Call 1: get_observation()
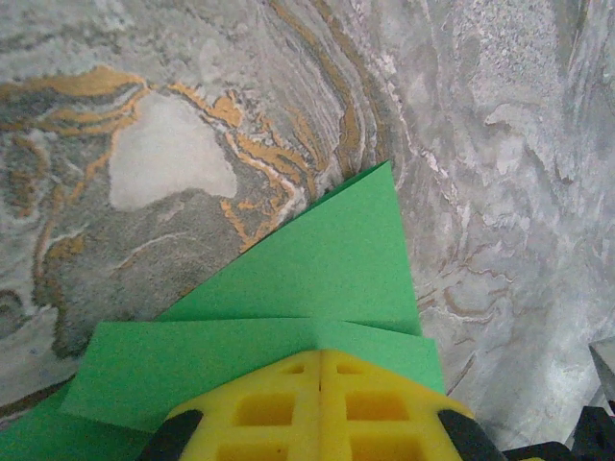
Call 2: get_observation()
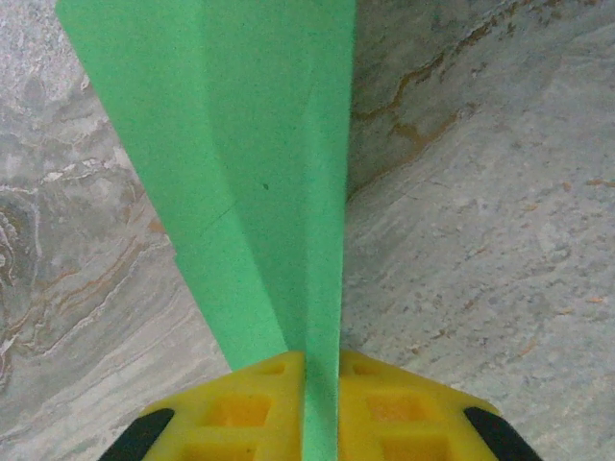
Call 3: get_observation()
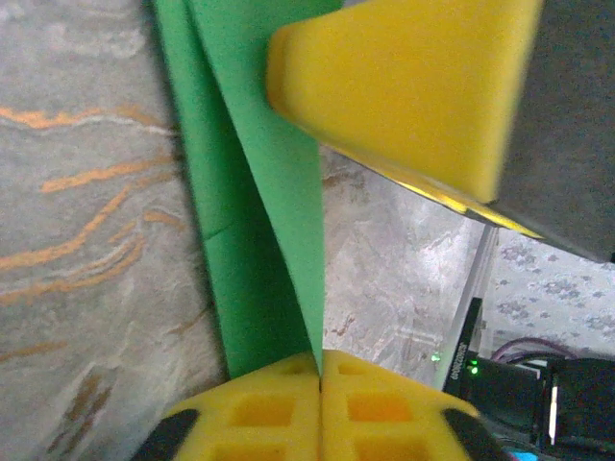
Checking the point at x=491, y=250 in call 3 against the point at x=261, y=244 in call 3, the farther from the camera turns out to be the point at x=491, y=250 in call 3.
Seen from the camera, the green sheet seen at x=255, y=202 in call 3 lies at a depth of 74 millimeters.
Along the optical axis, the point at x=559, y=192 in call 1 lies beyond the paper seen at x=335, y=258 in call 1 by 112 millimeters.
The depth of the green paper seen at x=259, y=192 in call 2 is 104 millimeters.
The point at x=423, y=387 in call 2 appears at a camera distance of 71 millimeters.
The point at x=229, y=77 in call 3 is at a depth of 63 millimeters.
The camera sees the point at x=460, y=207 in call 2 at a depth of 99 millimeters.
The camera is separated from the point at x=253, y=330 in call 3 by 79 millimeters.
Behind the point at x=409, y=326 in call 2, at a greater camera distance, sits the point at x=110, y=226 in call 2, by 29 millimeters.
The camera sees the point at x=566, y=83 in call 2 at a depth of 94 millimeters.
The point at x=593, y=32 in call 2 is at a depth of 93 millimeters.
